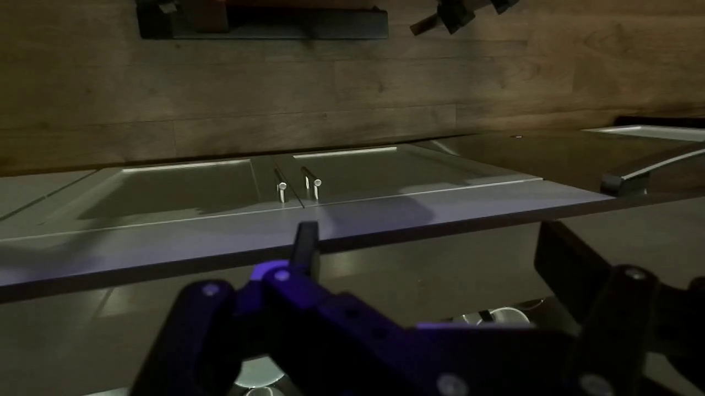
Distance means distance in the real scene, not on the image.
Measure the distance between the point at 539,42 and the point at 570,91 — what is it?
8.97 inches

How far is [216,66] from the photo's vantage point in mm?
1136

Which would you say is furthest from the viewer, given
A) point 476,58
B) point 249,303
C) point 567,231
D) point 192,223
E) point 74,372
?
point 476,58

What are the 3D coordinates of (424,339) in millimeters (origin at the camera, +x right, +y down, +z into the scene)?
(15, 31, 88)

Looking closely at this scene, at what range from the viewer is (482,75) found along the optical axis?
54.48 inches

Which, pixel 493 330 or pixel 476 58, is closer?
pixel 493 330

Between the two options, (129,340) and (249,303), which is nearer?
(249,303)

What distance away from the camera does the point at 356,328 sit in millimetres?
87

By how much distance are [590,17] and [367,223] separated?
1.480m

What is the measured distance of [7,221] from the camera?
0.526 m

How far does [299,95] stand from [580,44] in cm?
104.9

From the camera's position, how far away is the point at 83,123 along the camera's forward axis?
1073 millimetres

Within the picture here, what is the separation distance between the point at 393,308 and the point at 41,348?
1.004 ft

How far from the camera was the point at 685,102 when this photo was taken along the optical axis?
167.6 centimetres

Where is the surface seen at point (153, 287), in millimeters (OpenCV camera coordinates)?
(-170, 75, 342)

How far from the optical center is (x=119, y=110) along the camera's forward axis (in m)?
1.091

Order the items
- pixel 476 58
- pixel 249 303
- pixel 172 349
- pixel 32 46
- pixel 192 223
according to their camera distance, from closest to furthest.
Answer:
pixel 172 349, pixel 249 303, pixel 192 223, pixel 32 46, pixel 476 58

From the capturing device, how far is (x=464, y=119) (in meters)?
1.399

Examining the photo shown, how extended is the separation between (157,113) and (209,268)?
3.014ft

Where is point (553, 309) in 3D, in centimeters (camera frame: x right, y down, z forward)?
(28.0, 15.6, 56.9)

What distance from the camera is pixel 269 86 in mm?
1188

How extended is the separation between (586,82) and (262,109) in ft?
3.927

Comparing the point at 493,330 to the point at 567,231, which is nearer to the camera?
the point at 493,330
